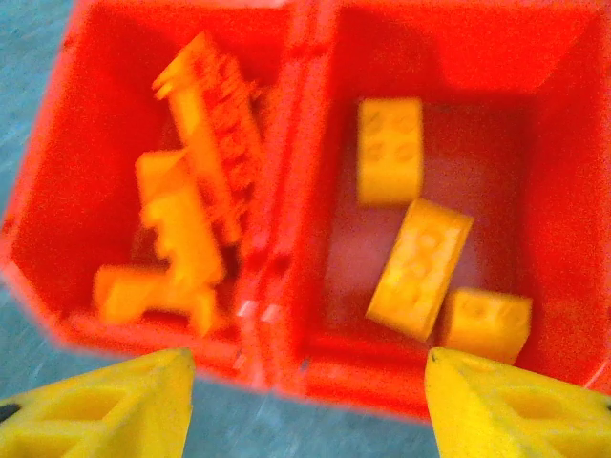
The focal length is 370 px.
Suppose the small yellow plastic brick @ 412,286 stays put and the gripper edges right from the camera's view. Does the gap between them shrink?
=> yes
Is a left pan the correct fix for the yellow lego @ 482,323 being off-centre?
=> no
